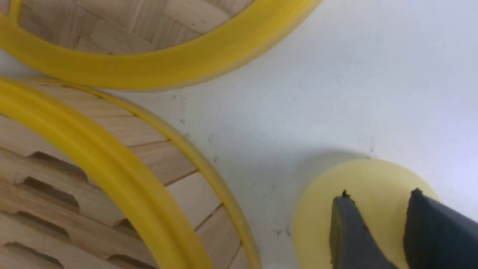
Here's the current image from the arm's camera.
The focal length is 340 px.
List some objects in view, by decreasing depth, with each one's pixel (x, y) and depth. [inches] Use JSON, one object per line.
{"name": "bamboo steamer basket", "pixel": [139, 45], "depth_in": 6.0}
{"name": "bamboo steamer basket", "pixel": [58, 240], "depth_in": 5.9}

